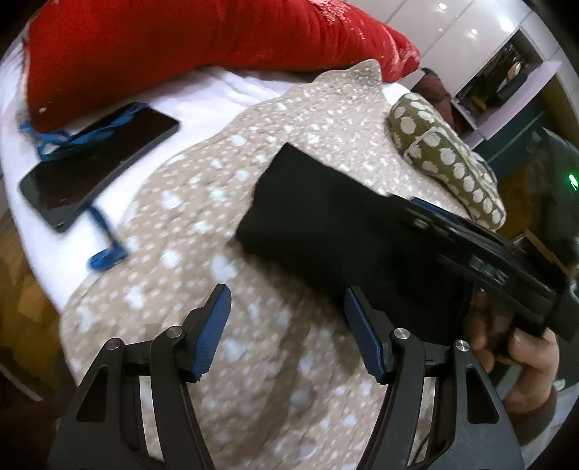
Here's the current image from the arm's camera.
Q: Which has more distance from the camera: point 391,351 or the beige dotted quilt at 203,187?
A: The beige dotted quilt at 203,187.
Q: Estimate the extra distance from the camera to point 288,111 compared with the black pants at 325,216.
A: 2.9 inches.
